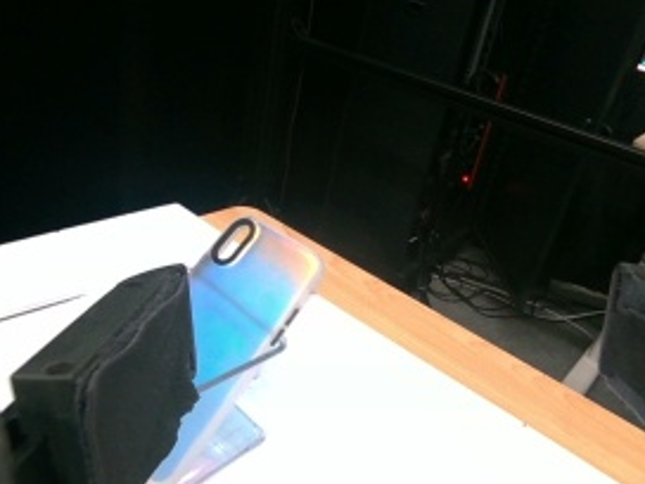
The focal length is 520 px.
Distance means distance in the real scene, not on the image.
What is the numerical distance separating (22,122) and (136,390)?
115.2cm

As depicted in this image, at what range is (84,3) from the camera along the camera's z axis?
1.035 meters

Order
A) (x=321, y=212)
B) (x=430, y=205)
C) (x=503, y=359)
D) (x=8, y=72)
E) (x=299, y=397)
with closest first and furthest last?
(x=299, y=397)
(x=503, y=359)
(x=8, y=72)
(x=321, y=212)
(x=430, y=205)

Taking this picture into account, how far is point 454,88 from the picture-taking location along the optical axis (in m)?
1.058

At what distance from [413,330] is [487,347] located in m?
0.069

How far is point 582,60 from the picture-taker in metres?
1.417

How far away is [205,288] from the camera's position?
30.3cm

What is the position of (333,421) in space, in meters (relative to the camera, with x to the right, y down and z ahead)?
(0.007, 0.116, 0.328)

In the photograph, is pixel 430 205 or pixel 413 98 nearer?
pixel 413 98

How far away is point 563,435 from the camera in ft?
1.223

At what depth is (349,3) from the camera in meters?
1.367

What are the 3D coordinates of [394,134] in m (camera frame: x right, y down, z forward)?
(0.210, -0.310, 1.484)

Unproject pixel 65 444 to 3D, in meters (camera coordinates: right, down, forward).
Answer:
(-0.031, 0.024, 0.062)

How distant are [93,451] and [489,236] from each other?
199.9cm

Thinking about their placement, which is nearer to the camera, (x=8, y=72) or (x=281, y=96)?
(x=8, y=72)

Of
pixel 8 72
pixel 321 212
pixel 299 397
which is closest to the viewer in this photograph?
pixel 299 397

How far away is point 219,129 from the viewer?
4.602 ft

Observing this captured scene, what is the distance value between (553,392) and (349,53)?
973 mm

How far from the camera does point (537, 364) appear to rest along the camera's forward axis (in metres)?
1.549

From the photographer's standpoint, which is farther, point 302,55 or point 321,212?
point 321,212

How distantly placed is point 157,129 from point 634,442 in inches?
46.31

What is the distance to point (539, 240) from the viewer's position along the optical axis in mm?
1550

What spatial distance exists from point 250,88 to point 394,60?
0.403 metres
